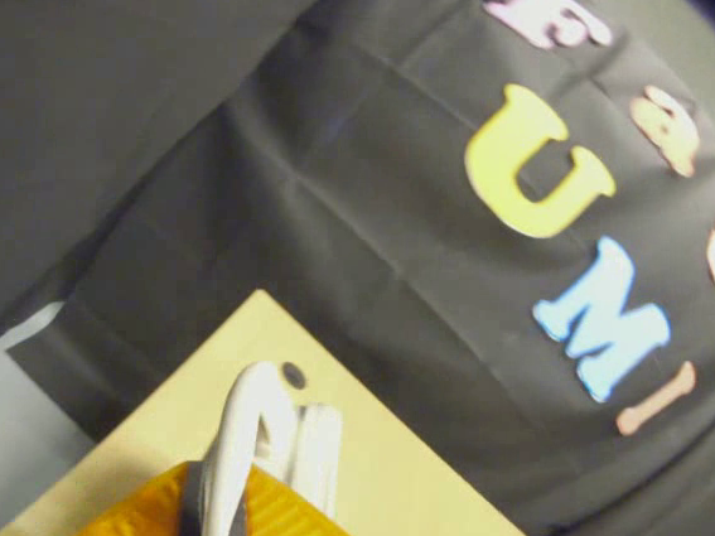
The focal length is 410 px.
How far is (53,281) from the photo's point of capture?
95.9 cm

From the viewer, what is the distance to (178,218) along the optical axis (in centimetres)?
106.6

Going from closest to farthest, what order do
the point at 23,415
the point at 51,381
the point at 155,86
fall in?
the point at 155,86 < the point at 23,415 < the point at 51,381

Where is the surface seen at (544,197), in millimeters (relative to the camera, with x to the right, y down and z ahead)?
(529, -218, 1014)

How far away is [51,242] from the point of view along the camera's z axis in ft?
2.425

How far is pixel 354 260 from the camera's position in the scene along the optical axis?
105.7 centimetres

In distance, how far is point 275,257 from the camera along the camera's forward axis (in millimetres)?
1067

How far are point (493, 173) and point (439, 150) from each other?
0.519 feet

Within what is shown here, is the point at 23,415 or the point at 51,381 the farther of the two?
the point at 51,381

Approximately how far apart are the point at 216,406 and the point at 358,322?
0.626 meters

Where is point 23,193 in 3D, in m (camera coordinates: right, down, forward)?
(-0.602, -0.180, 0.551)

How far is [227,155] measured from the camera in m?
1.027

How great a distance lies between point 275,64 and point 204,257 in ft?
2.173

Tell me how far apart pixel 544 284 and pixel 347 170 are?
2.090 feet

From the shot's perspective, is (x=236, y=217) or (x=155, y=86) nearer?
(x=155, y=86)

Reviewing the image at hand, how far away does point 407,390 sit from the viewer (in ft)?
3.621

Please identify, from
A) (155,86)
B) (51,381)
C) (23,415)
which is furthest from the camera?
(51,381)

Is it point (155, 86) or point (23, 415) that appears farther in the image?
point (23, 415)

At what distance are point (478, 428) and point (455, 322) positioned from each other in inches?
15.31

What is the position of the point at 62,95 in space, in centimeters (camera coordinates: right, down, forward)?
(-44.4, -34.4, 47.4)

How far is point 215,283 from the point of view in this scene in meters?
1.089

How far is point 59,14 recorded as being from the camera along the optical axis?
1.106ft

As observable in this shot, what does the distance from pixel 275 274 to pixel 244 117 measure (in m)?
0.499
